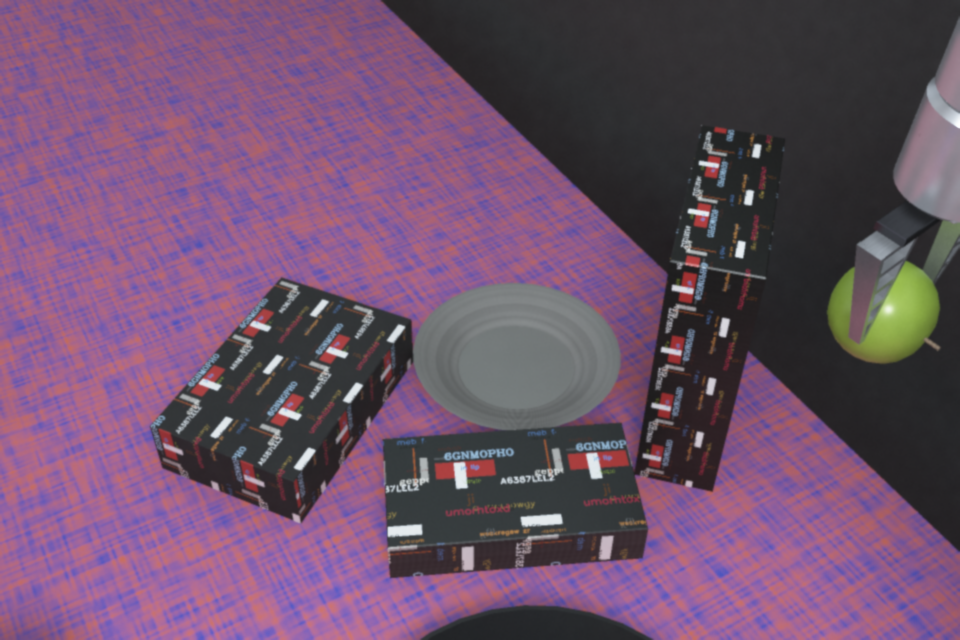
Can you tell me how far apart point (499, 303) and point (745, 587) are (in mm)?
318

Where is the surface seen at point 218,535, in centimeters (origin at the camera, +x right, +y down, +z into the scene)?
(-18.6, 15.3, 78.6)

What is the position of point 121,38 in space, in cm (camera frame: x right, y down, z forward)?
(-41.8, -32.8, 128.7)

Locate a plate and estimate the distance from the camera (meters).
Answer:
(516, 356), 0.913 meters

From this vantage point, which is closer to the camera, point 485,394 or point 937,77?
point 937,77

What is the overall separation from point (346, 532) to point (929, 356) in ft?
1.618

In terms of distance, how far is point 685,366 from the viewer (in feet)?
2.426

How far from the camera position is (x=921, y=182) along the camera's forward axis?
57.1cm

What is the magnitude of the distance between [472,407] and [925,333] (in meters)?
0.346

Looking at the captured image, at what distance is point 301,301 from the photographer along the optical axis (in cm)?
89.1

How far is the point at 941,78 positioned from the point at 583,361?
1.365ft

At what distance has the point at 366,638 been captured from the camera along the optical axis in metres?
0.729

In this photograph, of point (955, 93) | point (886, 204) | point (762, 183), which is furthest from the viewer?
point (886, 204)

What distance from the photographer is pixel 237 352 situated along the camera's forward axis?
849mm

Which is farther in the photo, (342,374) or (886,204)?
(886,204)

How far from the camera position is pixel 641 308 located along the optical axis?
96.2 centimetres

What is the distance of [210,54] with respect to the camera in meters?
1.263

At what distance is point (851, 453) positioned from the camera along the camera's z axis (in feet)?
2.777
